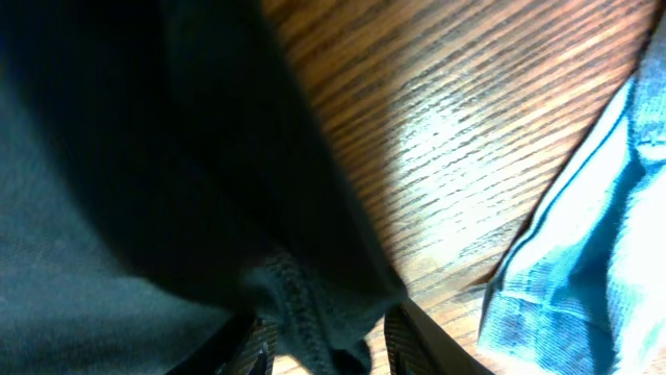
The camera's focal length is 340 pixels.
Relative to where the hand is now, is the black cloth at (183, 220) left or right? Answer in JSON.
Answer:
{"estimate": "left"}
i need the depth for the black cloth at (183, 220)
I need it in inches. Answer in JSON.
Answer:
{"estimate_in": 3.2}
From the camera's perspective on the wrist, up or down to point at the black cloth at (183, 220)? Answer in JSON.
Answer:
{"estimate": "up"}
